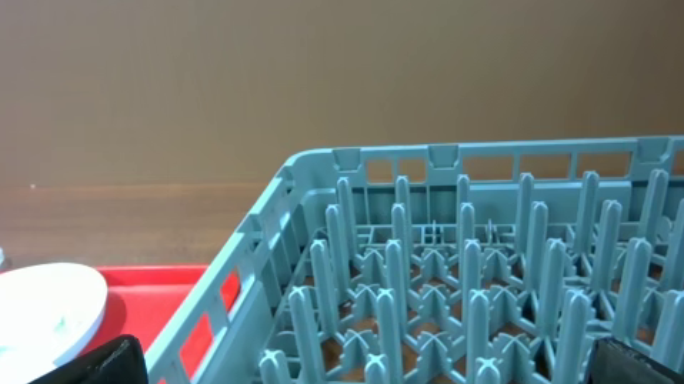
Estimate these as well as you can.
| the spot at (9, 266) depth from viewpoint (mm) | 537 |
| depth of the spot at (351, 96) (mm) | 614 |
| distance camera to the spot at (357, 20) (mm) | 573 |
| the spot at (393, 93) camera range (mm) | 603 |
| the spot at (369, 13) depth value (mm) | 568 |
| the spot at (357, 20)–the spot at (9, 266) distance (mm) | 494 |
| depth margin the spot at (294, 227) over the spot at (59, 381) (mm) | 382 |
